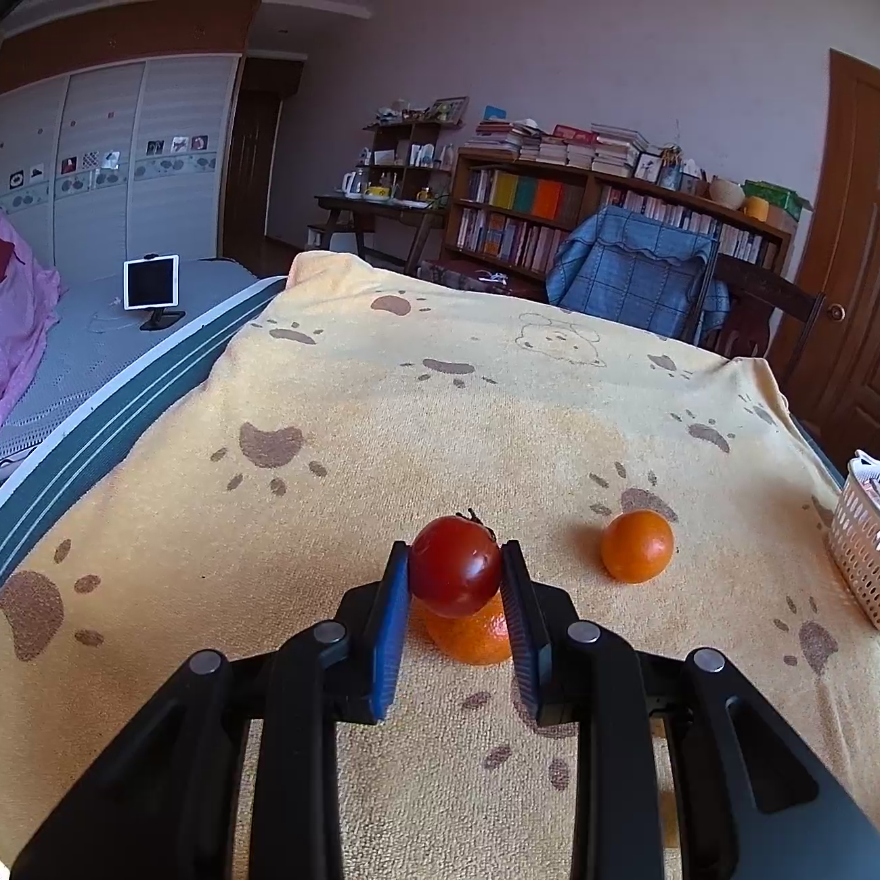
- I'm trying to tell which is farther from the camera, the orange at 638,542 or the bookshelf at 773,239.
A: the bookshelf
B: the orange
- A
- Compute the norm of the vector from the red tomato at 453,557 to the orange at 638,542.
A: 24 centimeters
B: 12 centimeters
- B
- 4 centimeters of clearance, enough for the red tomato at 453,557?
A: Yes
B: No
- A
